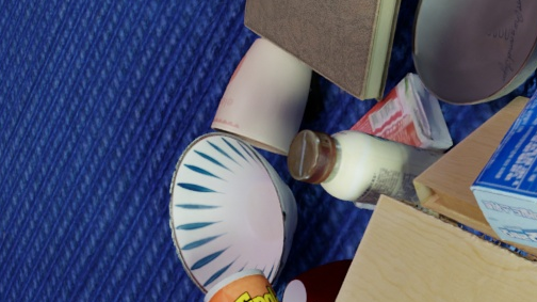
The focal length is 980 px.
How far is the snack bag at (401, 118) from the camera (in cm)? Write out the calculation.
Endpoints: (354, 130), (414, 74)
Actual span ≈ 7.5 cm
Apparent span = √((414 − 354)² + (130 − 74)²) = 82 px
Depth = focal length × actual span ÷ apparent span = 980 × 7.5 ÷ 82 = 89.6 cm
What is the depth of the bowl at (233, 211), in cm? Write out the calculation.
Endpoints: (209, 133), (209, 291)
Actual span ≈ 16.2 cm
Apparent span = 291 − 133 = 158 px
Depth = focal length × actual span ÷ apparent span = 980 × 16.2 ÷ 158 = 100.5 cm
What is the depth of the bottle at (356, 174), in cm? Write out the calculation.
Endpoints: (287, 155), (414, 186)
Actual span ≈ 10.6 cm
Apparent span = √((414 − 287)² + (186 − 155)²) = 131 px
Depth = focal length × actual span ÷ apparent span = 980 × 10.6 ÷ 131 = 79.3 cm
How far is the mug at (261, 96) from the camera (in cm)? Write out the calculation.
Endpoints: (284, 50), (246, 142)
Actual span ≈ 10.3 cm
Apparent span = √((284 − 246)² + (142 − 50)²) = 100 px
Depth = focal length × actual span ÷ apparent span = 980 × 10.3 ÷ 100 = 100.9 cm
